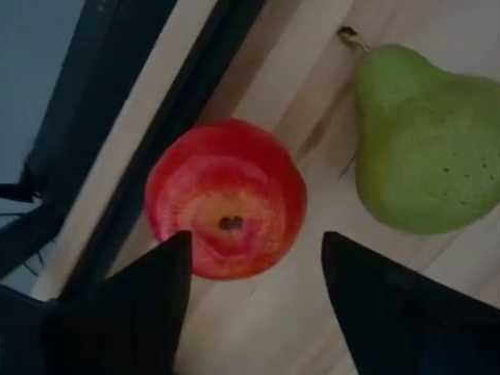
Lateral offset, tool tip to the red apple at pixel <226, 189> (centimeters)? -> Maybe 1.2 cm to the left.
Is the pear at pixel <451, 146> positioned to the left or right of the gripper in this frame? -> Going by the photo, right.
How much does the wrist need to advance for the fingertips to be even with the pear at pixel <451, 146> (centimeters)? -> 3.0 cm forward.
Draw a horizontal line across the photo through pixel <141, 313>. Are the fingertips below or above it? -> The fingertips appear above pixel <141, 313> in the photo.
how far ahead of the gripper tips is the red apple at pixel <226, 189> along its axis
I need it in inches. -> 1.1 in.
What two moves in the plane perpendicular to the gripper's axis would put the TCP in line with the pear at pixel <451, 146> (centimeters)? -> You'd move 7.4 cm to the right and 2.7 cm up.
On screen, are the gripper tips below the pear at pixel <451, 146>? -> Yes.
